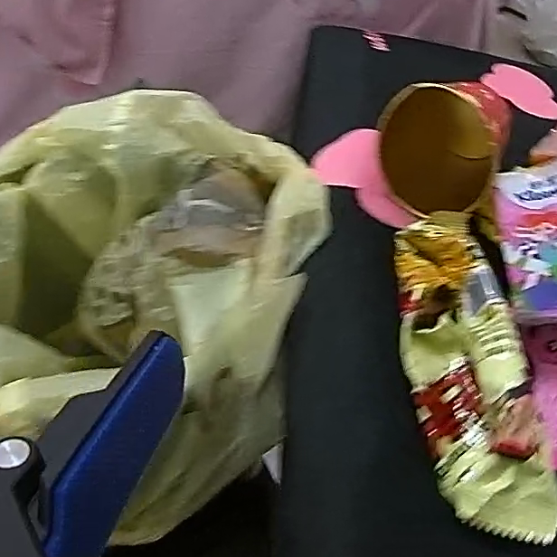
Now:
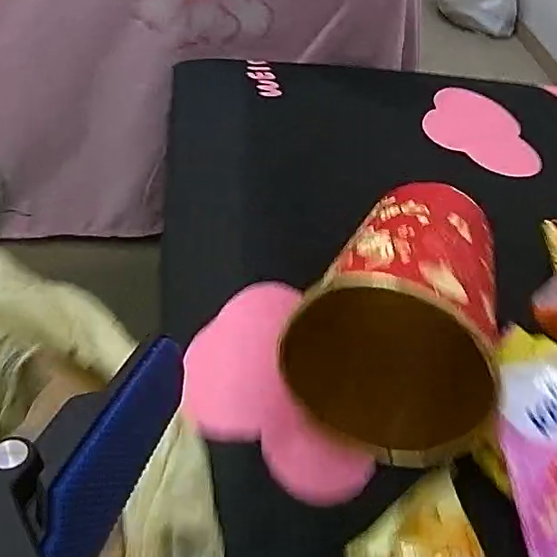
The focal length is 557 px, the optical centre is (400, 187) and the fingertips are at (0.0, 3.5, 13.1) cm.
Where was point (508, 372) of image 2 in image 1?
[505, 175]
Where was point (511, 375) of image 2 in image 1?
[507, 176]
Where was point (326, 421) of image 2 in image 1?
[398, 187]
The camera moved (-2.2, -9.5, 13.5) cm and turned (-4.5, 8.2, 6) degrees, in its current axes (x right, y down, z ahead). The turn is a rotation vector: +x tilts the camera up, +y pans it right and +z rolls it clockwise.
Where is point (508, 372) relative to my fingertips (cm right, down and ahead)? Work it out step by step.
In image 1: (505, 175)
Lens distortion: large, but it has little effect on this depth
With the camera's turn undone = (505, 175) rotated by (4.5, -8.2, -6) degrees = (420, 125)
Parallax in y = 125 - 372 = -247 px
Pixels from centre = 125 - 187 = -62 px
Depth = (focal length * move down - pixels from centre * move ahead) / parallax = (557 * (-9.5) - (-62) * 13.5) / (-247) = (-5291.5 - (-837)) / (-247) = -4454.5 / (-247) = 18.0 cm
Right of the camera ~ 3.7 cm
Down from the camera ~ 6.3 cm
From the fingertips = (right, down, depth) - fingertips = (3.7, 6.3, 18.0) - (0.0, 3.5, 13.1) = (3.7, 2.8, 4.9) cm
Would the fingertips close on that exact spot? no
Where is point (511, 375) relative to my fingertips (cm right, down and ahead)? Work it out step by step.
In image 1: (507, 176)
Lens distortion: large, but it has little effect on this depth
With the camera's turn undone = (507, 176) rotated by (4.5, -8.2, -6) degrees = (422, 126)
Parallax in y = 126 - 375 = -249 px
Pixels from centre = 126 - 187 = -61 px
Depth = (focal length * move down - pixels from centre * move ahead) / parallax = (557 * (-9.5) - (-61) * 13.5) / (-249) = (-5291.5 - (-823.5)) / (-249) = -4468 / (-249) = 17.9 cm
Right of the camera ~ 3.8 cm
Down from the camera ~ 6.4 cm
From the fingertips = (right, down, depth) - fingertips = (3.8, 6.4, 17.9) - (0.0, 3.5, 13.1) = (3.8, 2.9, 4.8) cm
Would the fingertips close on that exact spot? no
